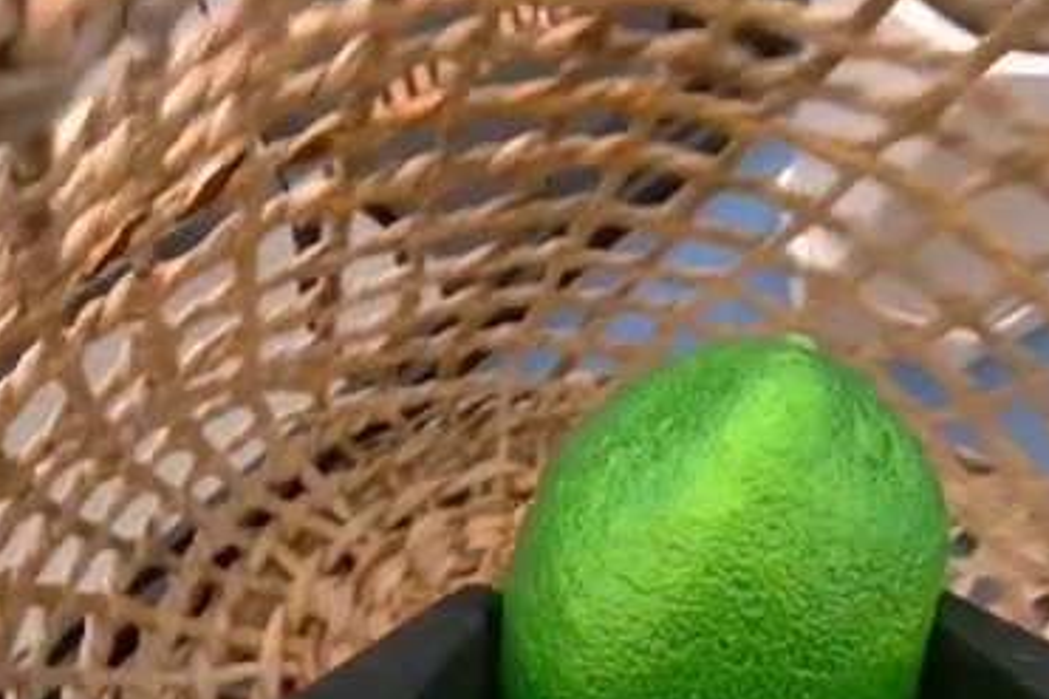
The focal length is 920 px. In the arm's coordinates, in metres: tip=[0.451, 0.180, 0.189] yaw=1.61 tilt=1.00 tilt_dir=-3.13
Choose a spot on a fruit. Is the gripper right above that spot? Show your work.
Fruit: at (549, 669)
Where the gripper would land: (697, 639)
Gap right in the picture: about -0.017 m
Gap up in the picture: about -0.010 m
Picture right, in the arm's axes = (cos(yaw), sin(yaw)) = (cos(1.61), sin(1.61)) = (-0.039, 0.999)
Picture up, in the arm's axes = (-sin(yaw), cos(yaw)) = (-0.999, -0.039)
Move = gap right * picture right + gap up * picture up = -0.017 * (-0.039, 0.999) + (-0.010) * (-0.999, -0.039) = (0.011, -0.017) m
Target = tip + move = (0.451, 0.180) + (0.011, -0.017) = (0.462, 0.163) m
Distance to move = sqrt(0.011^2 + (-0.017)^2) = 0.02025 m
Lined up (within 0.02 m)? 0.02025 >= 0.02, so no
